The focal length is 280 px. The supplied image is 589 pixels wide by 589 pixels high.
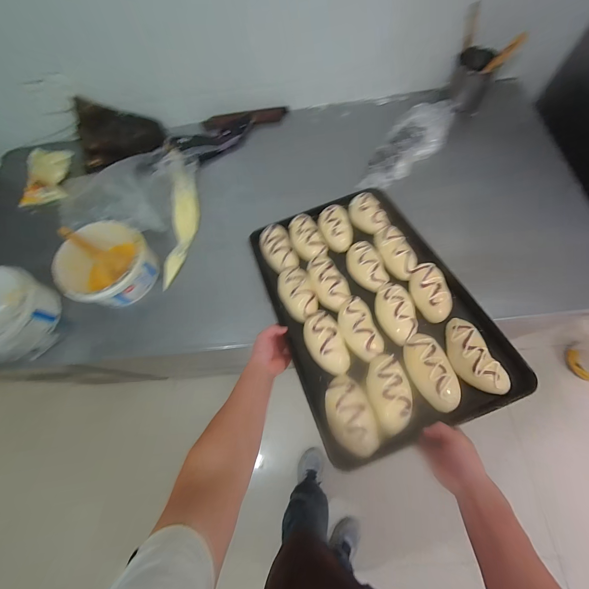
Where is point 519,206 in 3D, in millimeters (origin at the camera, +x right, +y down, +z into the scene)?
(690, -269, 856)

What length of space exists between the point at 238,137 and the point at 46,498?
102.4cm

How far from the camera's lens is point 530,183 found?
0.83m

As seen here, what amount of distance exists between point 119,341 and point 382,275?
73.5 centimetres

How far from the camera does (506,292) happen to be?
2.893 ft

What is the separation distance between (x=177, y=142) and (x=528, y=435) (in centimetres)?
184.8

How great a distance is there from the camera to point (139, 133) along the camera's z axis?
980mm

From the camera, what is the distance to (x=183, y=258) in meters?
0.79

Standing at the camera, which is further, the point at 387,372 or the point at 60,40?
the point at 60,40

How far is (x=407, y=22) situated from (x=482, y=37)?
243 mm

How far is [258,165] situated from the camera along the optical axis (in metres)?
0.89

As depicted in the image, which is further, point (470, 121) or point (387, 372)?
point (470, 121)

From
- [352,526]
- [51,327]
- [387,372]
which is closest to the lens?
[387,372]

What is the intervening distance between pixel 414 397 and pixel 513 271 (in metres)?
0.64

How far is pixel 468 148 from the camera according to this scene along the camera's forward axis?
91.3 centimetres

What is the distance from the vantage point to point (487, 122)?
861mm

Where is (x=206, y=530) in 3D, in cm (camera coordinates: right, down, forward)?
(-9.8, 26.5, 31.2)

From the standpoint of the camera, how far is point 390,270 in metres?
0.66

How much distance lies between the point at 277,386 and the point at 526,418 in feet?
3.81

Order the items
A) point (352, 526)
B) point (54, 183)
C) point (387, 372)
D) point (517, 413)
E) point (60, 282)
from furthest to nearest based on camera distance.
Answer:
point (517, 413) → point (352, 526) → point (54, 183) → point (60, 282) → point (387, 372)

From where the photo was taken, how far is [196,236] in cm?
80.5

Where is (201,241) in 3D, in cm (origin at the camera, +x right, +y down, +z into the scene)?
(-27.1, -15.6, 81.5)

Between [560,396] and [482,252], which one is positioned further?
[560,396]
